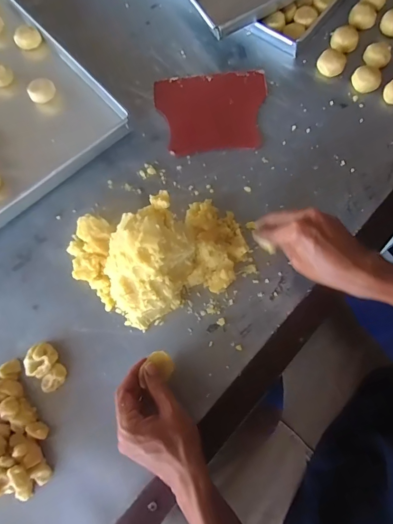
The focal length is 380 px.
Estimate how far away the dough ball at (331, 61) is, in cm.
59.0
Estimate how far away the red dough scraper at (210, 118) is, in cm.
57.7
